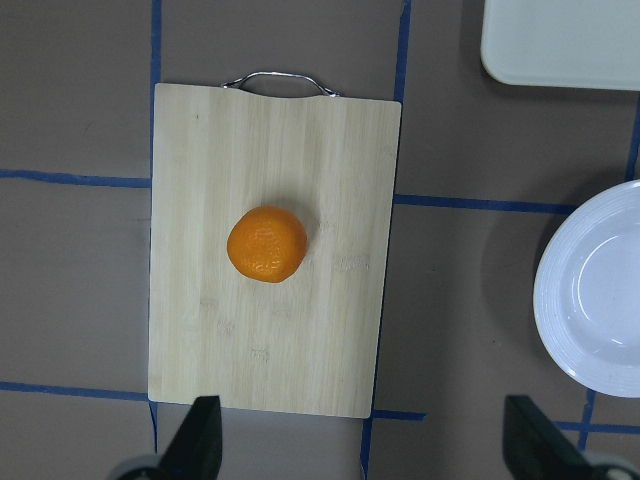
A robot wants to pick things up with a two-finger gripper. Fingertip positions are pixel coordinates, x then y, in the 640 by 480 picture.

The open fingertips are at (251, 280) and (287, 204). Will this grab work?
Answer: Yes

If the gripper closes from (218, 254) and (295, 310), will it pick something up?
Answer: No

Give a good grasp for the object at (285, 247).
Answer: [[232, 211], [306, 274]]

